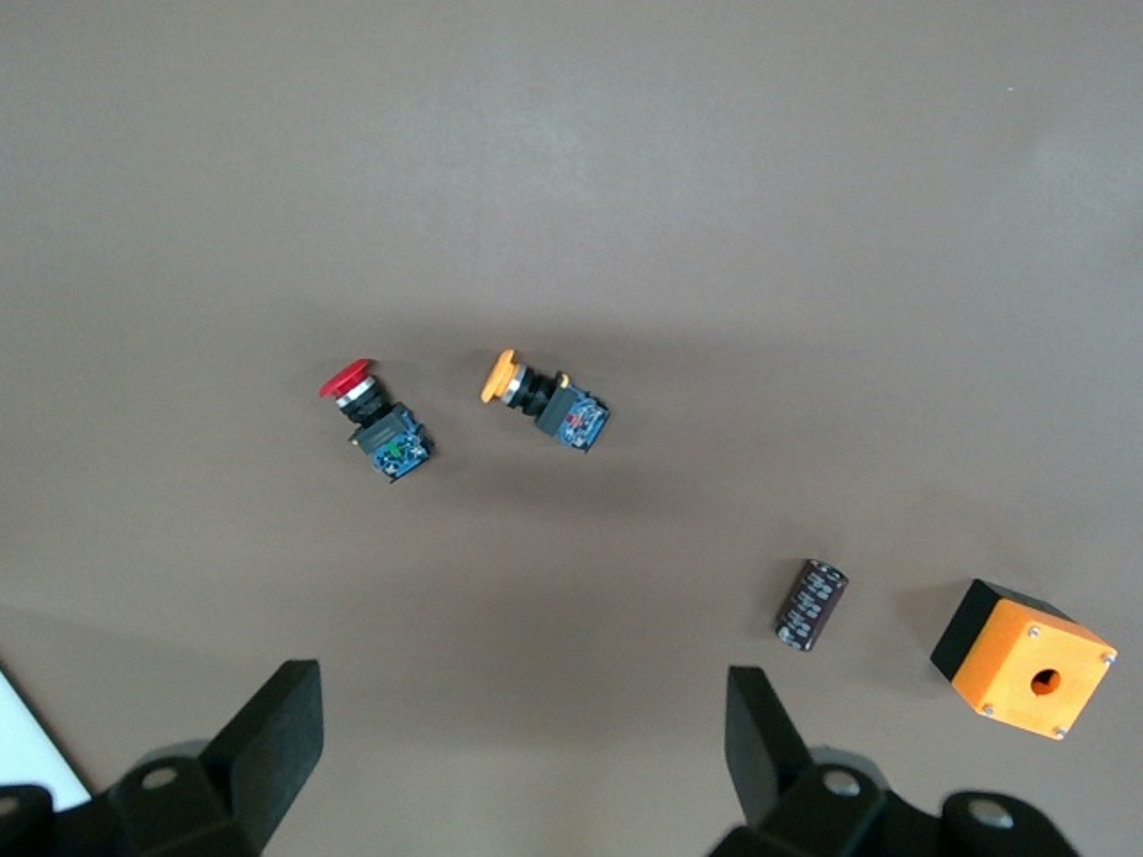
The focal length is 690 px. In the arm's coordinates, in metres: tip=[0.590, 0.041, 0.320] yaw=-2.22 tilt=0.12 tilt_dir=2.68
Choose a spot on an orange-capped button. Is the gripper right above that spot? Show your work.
Orange-capped button: pixel (547, 402)
Spot straight below the gripper: (544, 418)
Error right in the image: about 0.002 m
Error up in the image: about 0.011 m
Image right, in the arm's axes = (cos(yaw), sin(yaw)) = (cos(-2.22), sin(-2.22)) = (-0.605, -0.797)
Image up, in the arm's axes = (-sin(yaw), cos(yaw)) = (0.797, -0.605)
Move = error right * image right + error up * image up = 0.002 * (-0.605, -0.797) + 0.011 * (0.797, -0.605) = (0.008, -0.008) m
New position = tip + move = (0.590, 0.041) + (0.008, -0.008) = (0.598, 0.033) m
Distance to move = sqrt(0.008^2 + (-0.008)^2) = 0.011 m
Lined up (within 0.02 m)? 0.011 < 0.02, so yes
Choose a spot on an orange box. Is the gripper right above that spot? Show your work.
Orange box: pixel (1022, 656)
Spot straight below the gripper: (544, 418)
Error right in the image: about 0.322 m
Error up in the image: about -0.163 m
Image right, in the arm's axes = (cos(yaw), sin(yaw)) = (cos(-2.22), sin(-2.22)) = (-0.605, -0.797)
Image up, in the arm's axes = (-sin(yaw), cos(yaw)) = (0.797, -0.605)
Move = error right * image right + error up * image up = 0.322 * (-0.605, -0.797) + (-0.163) * (0.797, -0.605) = (-0.325, -0.158) m
New position = tip + move = (0.590, 0.041) + (-0.325, -0.158) = (0.265, -0.117) m
Distance to move = sqrt((-0.325)^2 + (-0.158)^2) = 0.361 m
Lined up (within 0.02 m)? 0.361 >= 0.02, so no
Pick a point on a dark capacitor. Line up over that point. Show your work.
Dark capacitor: pixel (813, 604)
Spot straight below the gripper: (544, 418)
Error right in the image: about 0.189 m
Error up in the image: about -0.139 m
Image right, in the arm's axes = (cos(yaw), sin(yaw)) = (cos(-2.22), sin(-2.22)) = (-0.605, -0.797)
Image up, in the arm's axes = (-sin(yaw), cos(yaw)) = (0.797, -0.605)
Move = error right * image right + error up * image up = 0.189 * (-0.605, -0.797) + (-0.139) * (0.797, -0.605) = (-0.225, -0.067) m
New position = tip + move = (0.590, 0.041) + (-0.225, -0.067) = (0.365, -0.026) m
Distance to move = sqrt((-0.225)^2 + (-0.067)^2) = 0.235 m
Lined up to begin with (within 0.02 m)? 0.235 >= 0.02, so no
